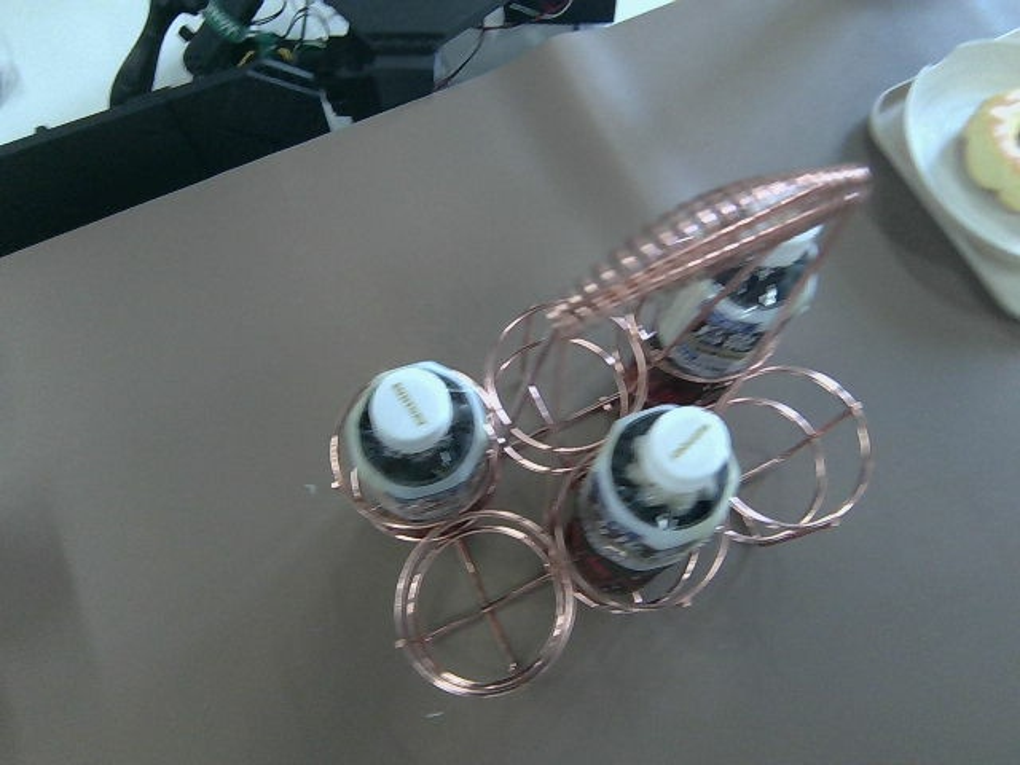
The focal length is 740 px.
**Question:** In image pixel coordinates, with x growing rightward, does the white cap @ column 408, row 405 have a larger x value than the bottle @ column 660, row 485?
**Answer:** no

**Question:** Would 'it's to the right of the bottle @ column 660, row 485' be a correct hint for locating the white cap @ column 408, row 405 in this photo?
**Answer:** no

